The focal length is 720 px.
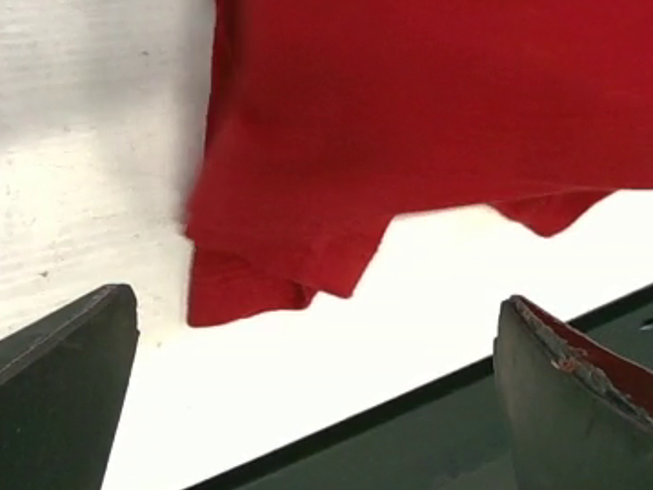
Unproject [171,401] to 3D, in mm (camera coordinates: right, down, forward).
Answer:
(-56, 57, 264)

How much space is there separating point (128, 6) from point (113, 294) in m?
0.091

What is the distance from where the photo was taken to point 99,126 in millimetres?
201

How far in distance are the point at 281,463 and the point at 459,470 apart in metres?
0.128

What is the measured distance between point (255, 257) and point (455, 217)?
99 mm

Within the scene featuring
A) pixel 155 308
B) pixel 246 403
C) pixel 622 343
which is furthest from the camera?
pixel 622 343

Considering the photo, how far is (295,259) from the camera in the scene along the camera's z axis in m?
0.245

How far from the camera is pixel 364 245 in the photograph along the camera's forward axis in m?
0.262

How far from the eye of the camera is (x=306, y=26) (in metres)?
0.201

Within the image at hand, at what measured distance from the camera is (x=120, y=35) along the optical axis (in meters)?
0.193

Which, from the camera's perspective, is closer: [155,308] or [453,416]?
[155,308]

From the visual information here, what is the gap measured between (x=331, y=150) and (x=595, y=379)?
138 millimetres

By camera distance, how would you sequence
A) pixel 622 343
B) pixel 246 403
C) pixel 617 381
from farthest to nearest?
pixel 622 343, pixel 246 403, pixel 617 381

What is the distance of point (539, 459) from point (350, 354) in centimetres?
19.2

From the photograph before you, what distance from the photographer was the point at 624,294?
0.408 meters

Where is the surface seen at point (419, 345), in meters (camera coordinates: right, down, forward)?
(0.042, 0.045, 0.327)

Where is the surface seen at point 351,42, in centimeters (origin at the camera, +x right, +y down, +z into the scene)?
(0.7, -5.8, 20.4)

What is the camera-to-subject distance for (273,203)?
22.6 centimetres

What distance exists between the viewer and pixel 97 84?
0.641 feet

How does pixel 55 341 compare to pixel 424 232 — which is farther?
pixel 424 232

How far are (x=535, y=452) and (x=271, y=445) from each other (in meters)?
0.203

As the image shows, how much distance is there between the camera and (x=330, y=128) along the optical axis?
217mm
